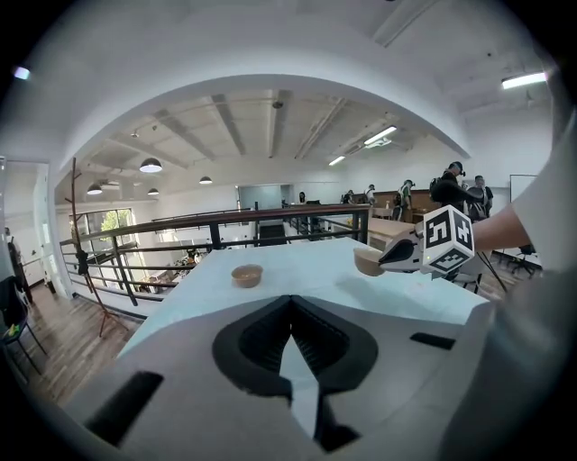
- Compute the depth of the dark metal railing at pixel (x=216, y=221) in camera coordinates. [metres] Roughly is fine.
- 0.9 metres.
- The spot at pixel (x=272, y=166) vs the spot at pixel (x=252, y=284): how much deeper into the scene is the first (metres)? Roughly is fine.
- 5.1 metres.
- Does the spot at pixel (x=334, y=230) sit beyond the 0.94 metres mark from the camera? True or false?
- True.
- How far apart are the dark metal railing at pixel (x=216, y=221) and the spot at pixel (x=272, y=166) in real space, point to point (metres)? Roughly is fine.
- 5.3 metres.
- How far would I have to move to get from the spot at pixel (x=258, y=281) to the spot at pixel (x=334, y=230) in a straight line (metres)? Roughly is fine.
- 1.8 metres.
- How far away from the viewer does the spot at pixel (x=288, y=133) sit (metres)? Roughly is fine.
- 4.3 metres.
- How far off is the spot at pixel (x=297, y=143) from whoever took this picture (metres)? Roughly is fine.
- 5.0 metres.
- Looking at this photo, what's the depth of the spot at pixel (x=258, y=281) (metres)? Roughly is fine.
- 0.5 metres.
